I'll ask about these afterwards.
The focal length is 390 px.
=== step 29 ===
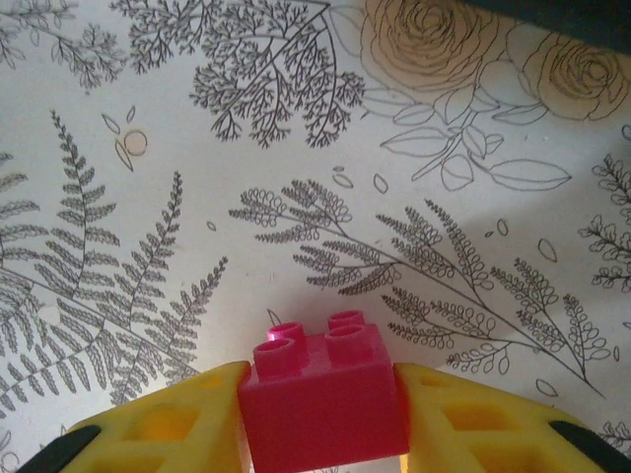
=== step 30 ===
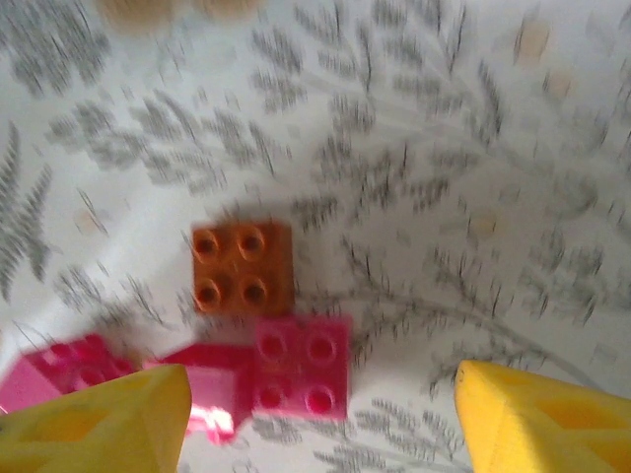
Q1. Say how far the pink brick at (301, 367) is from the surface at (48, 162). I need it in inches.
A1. Around 6 inches.

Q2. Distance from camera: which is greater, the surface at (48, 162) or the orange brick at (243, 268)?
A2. The surface at (48, 162).

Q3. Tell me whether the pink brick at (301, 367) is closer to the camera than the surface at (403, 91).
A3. Yes.

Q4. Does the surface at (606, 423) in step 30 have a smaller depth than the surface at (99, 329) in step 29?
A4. Yes.

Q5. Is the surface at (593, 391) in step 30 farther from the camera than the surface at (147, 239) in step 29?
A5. No.

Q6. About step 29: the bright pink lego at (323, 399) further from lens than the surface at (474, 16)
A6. No.

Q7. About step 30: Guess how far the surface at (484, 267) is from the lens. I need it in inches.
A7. Around 5 inches.

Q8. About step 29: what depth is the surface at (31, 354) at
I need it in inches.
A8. Around 5 inches.

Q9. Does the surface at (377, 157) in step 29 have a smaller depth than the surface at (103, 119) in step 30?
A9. Yes.

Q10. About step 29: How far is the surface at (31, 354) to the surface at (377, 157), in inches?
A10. Around 5 inches.

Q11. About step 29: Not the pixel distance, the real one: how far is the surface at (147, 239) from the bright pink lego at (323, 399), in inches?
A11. Around 3 inches.

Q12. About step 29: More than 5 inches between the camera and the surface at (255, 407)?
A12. No.

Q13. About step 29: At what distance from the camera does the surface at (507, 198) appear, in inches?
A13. Around 4 inches.

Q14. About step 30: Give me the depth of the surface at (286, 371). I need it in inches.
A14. Around 5 inches.

